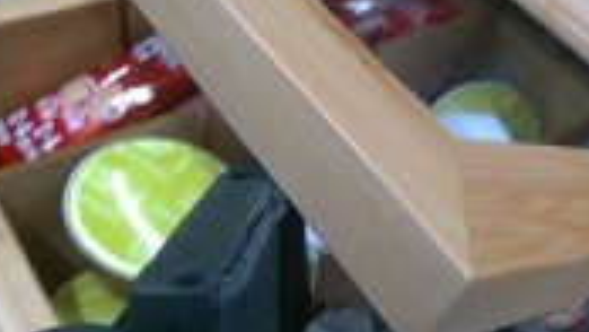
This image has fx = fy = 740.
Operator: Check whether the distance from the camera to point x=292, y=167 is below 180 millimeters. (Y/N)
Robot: Y.
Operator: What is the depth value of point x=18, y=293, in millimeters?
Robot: The depth is 205 millimeters.
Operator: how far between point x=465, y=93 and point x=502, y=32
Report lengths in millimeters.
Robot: It's about 42 millimeters.
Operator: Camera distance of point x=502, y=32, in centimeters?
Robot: That's 31.3 centimeters.
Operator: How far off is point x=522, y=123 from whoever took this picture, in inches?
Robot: I'd say 11.6 inches.
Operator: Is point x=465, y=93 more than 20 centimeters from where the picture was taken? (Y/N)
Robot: Y.
